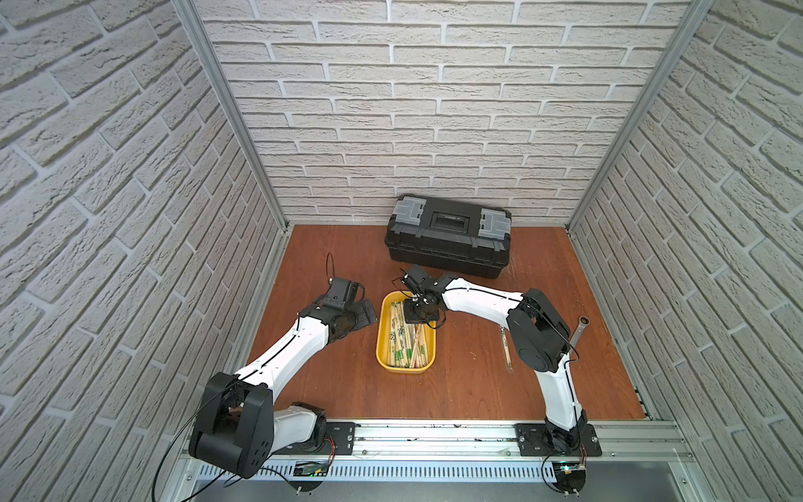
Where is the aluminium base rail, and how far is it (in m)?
(322, 462), 0.742 m
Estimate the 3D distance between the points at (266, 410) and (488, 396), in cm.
60.5
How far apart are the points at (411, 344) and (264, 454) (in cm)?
49.8
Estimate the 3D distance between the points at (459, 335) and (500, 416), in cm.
24.0
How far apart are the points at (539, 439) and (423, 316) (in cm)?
41.2
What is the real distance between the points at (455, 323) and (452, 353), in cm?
9.9
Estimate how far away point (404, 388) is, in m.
0.839
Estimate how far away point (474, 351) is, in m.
0.907
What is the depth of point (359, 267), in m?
1.095
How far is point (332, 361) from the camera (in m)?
0.881
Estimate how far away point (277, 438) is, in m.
0.517
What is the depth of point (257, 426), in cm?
40.7
